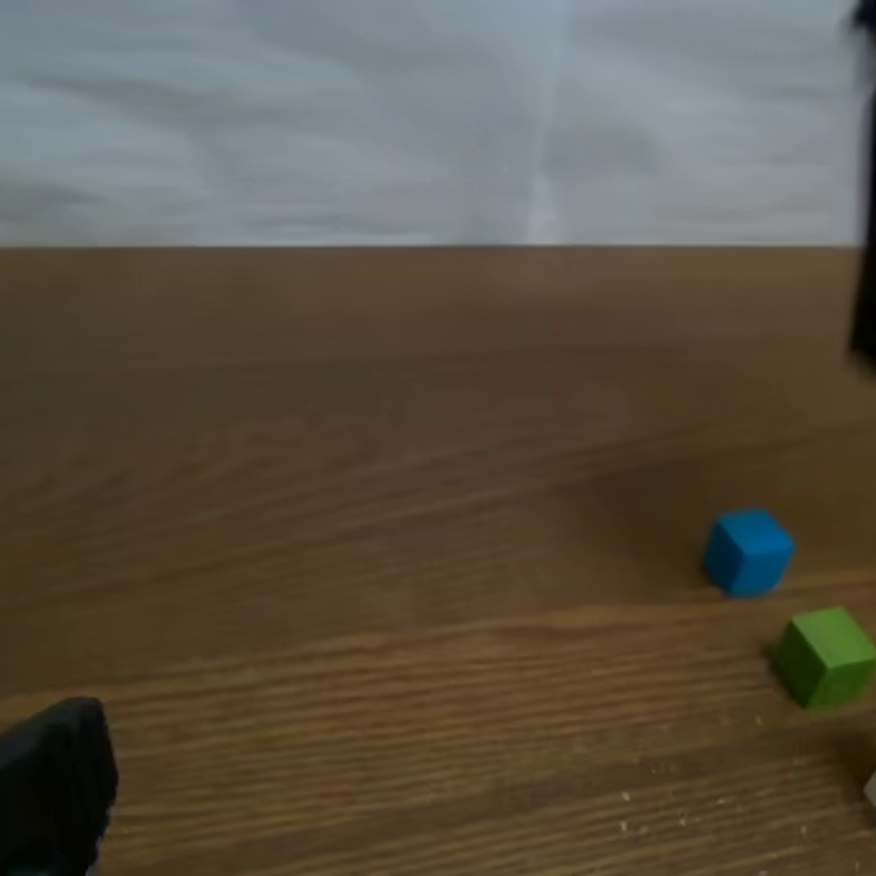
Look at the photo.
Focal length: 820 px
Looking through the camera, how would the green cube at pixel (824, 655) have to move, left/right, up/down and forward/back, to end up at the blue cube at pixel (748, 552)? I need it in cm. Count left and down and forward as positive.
[+1.5, -3.4, +4.4]
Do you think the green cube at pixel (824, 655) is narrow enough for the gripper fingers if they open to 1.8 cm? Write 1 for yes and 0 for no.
0
